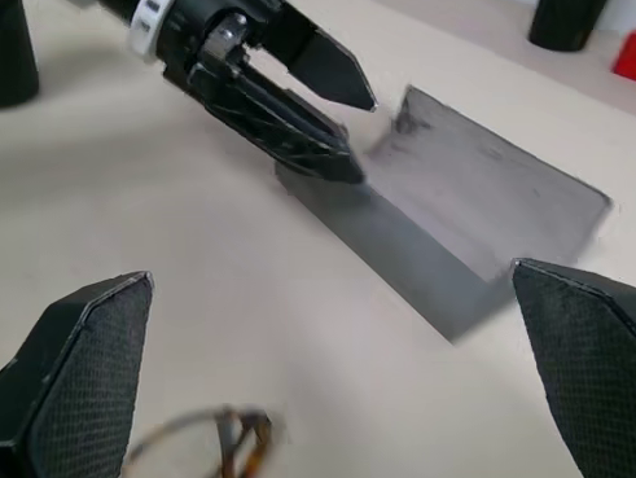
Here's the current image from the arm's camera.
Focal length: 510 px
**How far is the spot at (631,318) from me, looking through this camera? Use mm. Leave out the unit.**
73

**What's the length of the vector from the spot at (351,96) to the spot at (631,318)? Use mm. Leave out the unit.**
251

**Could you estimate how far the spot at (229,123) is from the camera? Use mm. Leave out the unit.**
237

